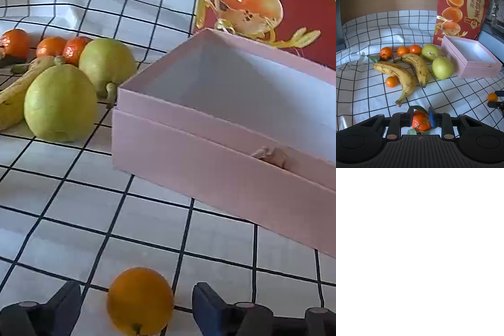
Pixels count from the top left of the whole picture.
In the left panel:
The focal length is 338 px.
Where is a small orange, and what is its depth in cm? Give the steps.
Pixel: (141, 302)
Edges: (106, 302), (173, 302)
Size in the image = 173 − 106 = 67 px
True size ≈ 3.2 cm
Depth = focal length × true size / size in the image = 338 × 3.2 / 67 = 16.1 cm
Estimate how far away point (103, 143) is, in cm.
28.0
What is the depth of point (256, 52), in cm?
31.7
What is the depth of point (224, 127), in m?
0.193
